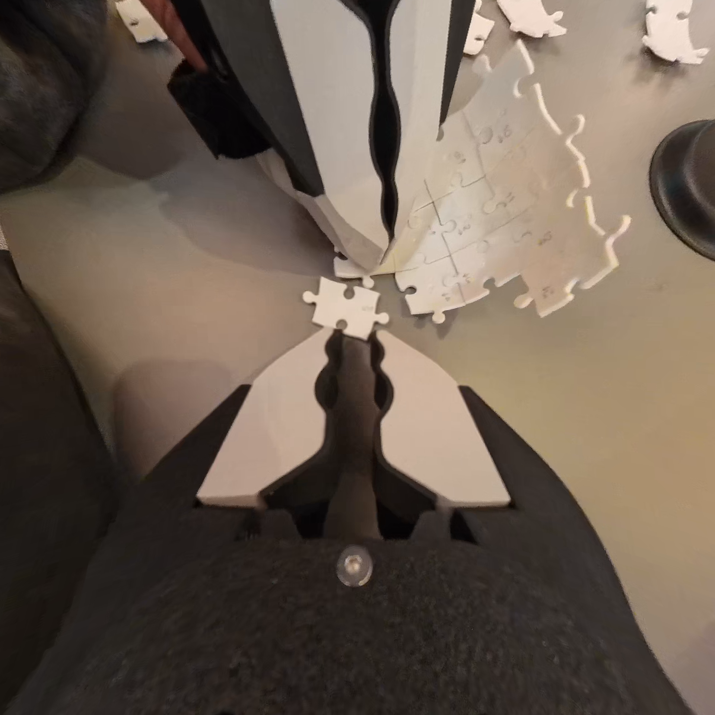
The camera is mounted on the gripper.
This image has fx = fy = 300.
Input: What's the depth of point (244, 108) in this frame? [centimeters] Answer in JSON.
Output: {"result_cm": 7.4}
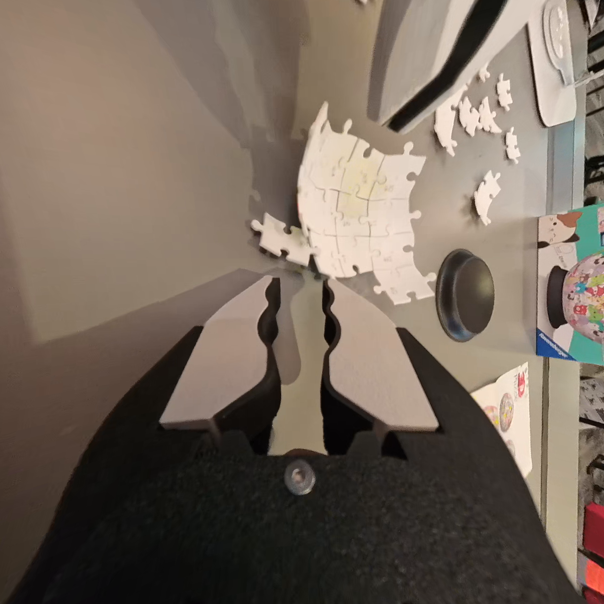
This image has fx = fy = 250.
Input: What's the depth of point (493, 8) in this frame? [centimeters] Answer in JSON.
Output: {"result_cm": 7.6}
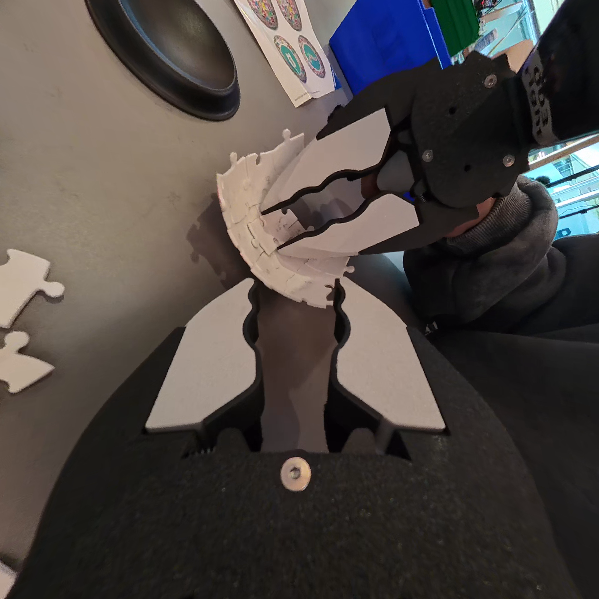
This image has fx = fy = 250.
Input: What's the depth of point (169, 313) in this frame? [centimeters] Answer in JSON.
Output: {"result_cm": 12.5}
